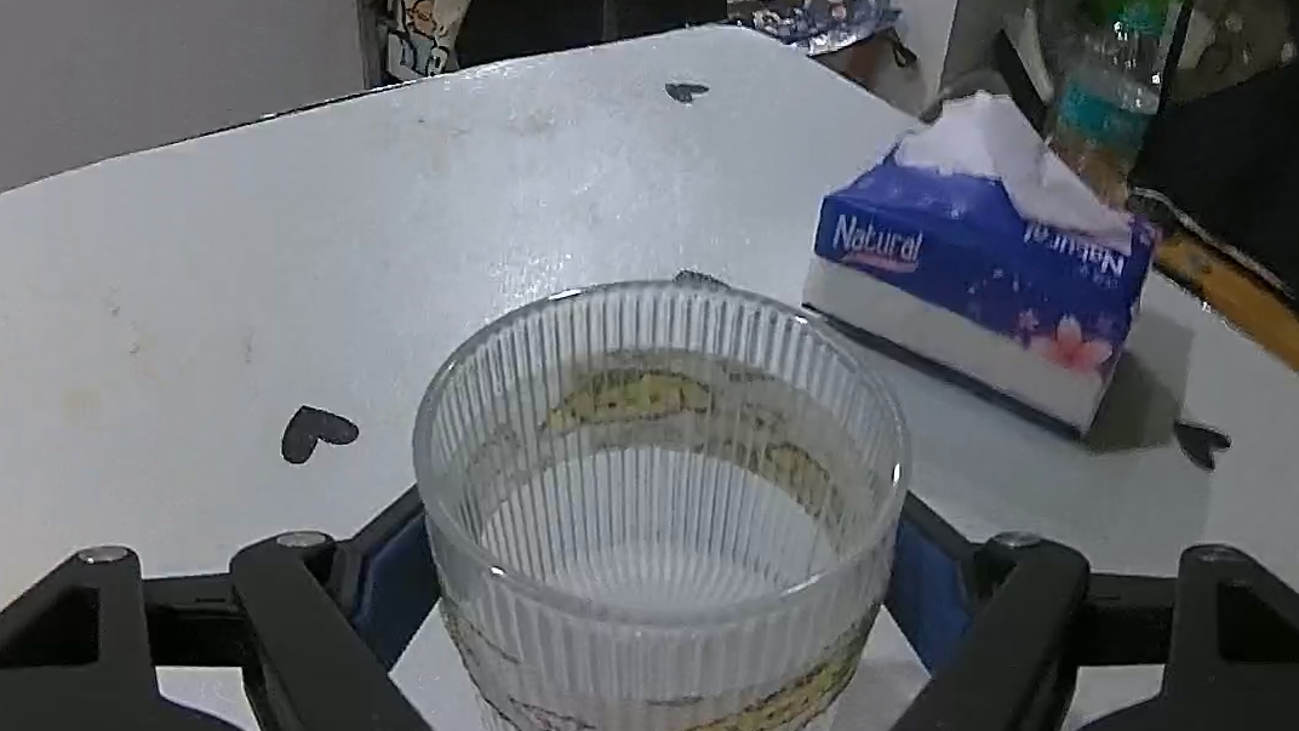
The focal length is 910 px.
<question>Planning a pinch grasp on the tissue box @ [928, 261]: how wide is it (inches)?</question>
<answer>2.6 inches</answer>
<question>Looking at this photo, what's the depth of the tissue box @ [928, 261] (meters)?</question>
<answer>0.305 meters</answer>
